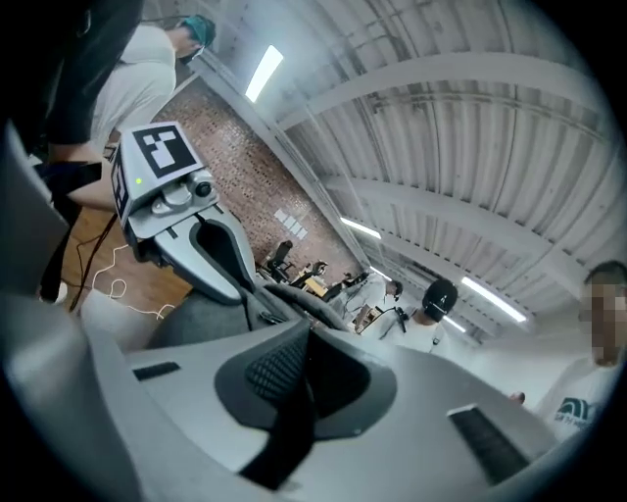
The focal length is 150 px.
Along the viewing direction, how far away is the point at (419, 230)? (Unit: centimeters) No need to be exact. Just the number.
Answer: 256
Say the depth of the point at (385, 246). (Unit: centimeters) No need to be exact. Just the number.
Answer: 400
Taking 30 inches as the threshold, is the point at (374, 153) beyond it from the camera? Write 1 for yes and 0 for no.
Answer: 1
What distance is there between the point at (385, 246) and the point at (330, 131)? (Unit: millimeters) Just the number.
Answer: 3224
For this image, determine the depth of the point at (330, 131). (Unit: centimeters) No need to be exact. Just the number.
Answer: 208
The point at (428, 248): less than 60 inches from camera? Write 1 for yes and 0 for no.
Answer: 0
